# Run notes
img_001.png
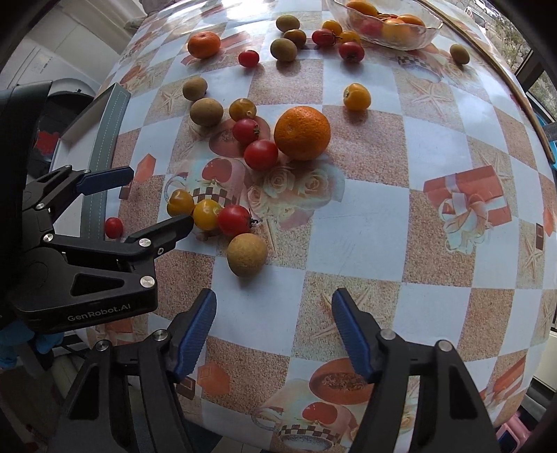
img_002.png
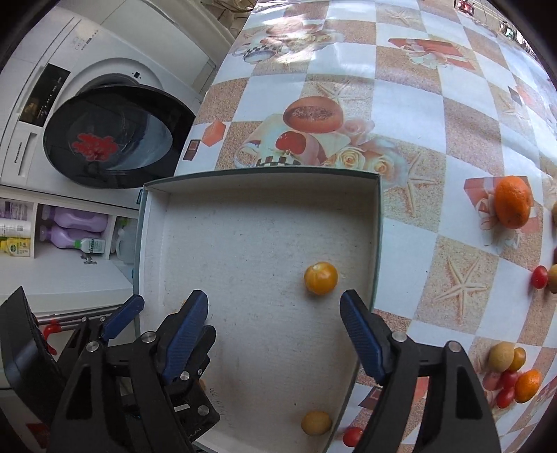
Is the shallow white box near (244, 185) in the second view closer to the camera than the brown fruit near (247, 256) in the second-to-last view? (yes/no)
No
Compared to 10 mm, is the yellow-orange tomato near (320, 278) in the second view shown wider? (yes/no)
Yes
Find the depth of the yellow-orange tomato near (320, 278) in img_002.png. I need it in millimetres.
134 mm
